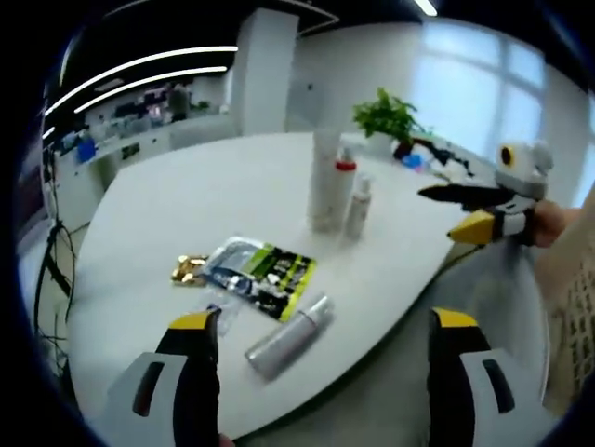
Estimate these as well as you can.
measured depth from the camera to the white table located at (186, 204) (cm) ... 40.1
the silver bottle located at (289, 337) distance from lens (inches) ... 7.1
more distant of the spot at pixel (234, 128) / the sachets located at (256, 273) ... spot at pixel (234, 128)
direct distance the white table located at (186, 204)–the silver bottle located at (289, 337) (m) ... 0.401
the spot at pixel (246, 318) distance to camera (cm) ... 21.9
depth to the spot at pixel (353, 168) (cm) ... 33.7
